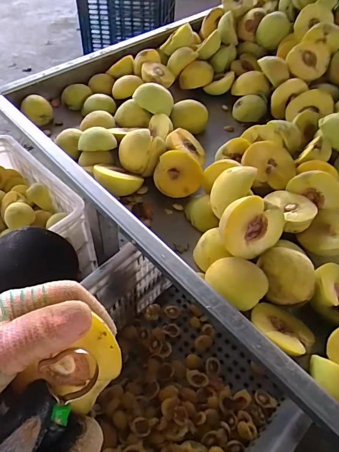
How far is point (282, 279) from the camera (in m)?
0.334
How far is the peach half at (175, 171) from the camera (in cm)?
47.8
